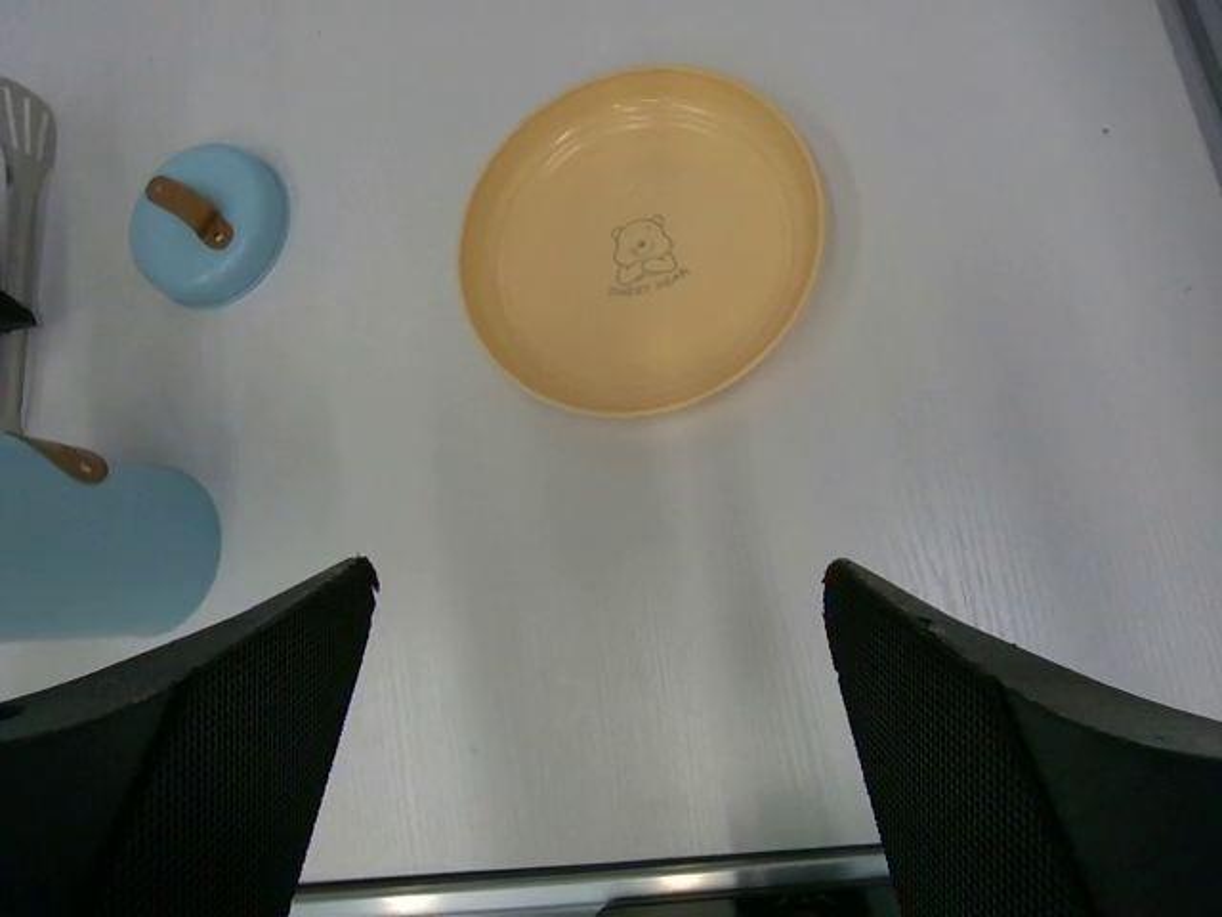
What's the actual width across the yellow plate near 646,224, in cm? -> 19.8 centimeters
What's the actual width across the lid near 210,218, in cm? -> 9.8 centimeters
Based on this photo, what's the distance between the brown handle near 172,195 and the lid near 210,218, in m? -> 0.033 meters
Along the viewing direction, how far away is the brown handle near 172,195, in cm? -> 46.7 centimeters
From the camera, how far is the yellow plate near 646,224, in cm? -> 41.6 centimeters
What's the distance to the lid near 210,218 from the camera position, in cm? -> 46.2 centimeters
